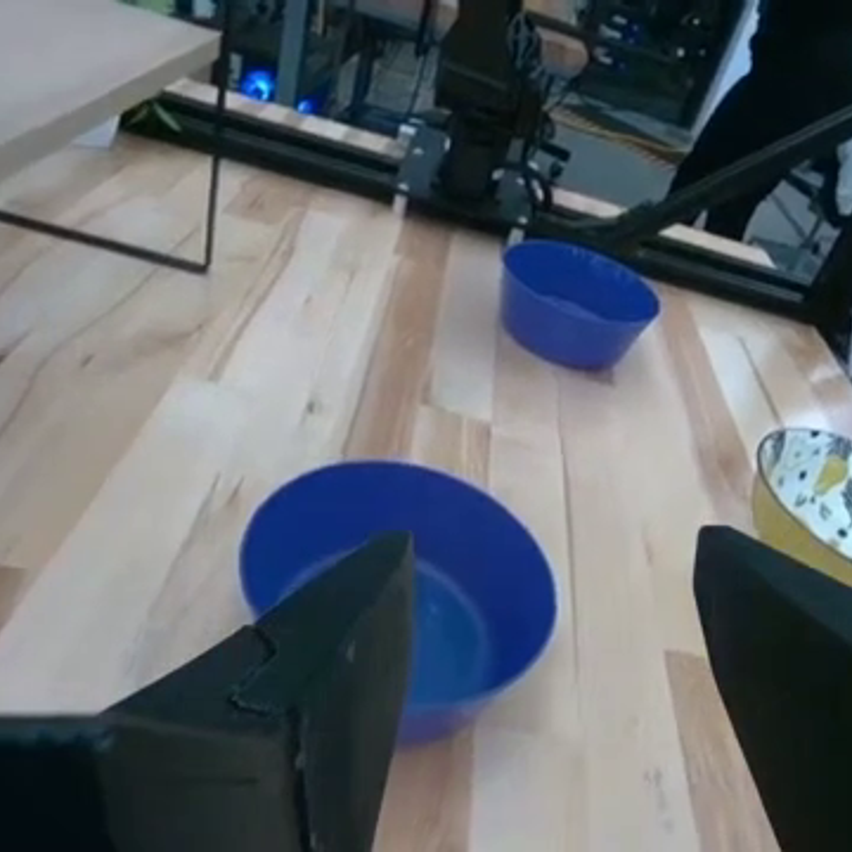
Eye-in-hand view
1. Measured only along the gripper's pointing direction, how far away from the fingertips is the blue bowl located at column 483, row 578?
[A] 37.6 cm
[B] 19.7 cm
[B]
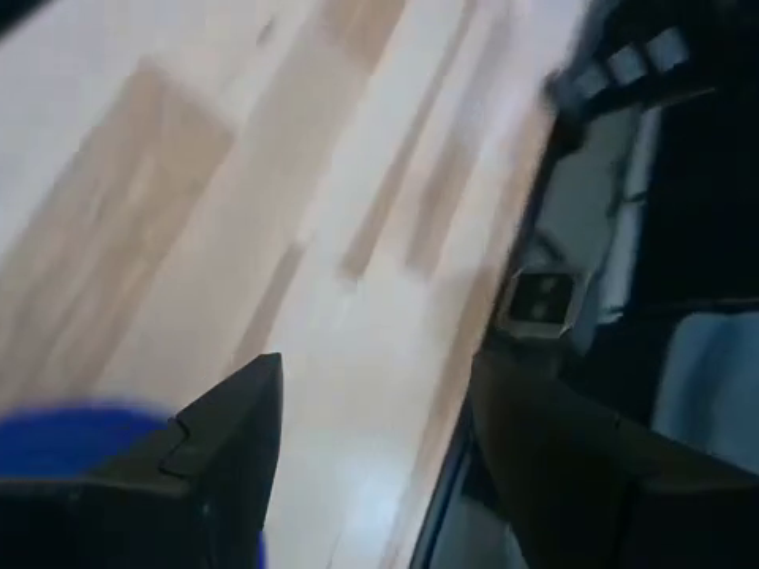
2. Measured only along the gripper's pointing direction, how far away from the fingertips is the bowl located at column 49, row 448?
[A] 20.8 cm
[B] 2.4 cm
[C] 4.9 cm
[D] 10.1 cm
[C]
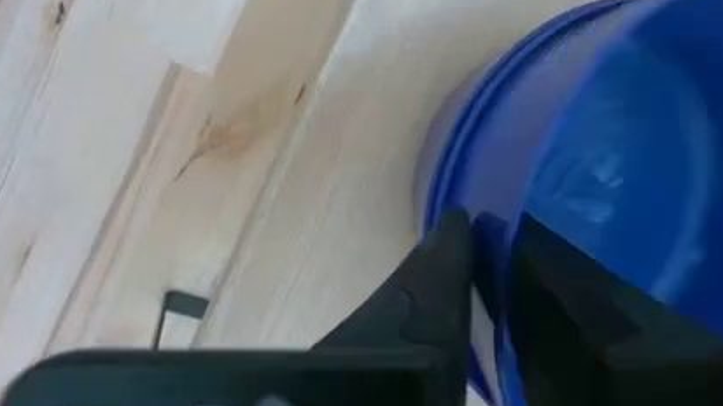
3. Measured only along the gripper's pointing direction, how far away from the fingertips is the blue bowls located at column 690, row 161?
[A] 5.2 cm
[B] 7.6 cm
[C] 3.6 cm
[A]
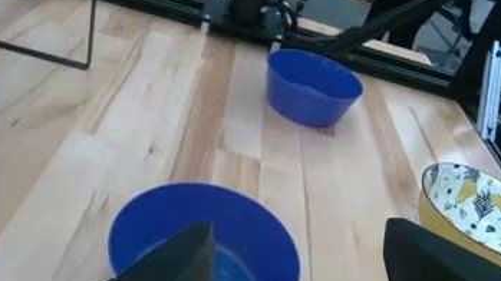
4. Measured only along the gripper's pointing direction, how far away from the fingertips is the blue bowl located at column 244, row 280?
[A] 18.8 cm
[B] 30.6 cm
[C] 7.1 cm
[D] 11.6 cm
[A]
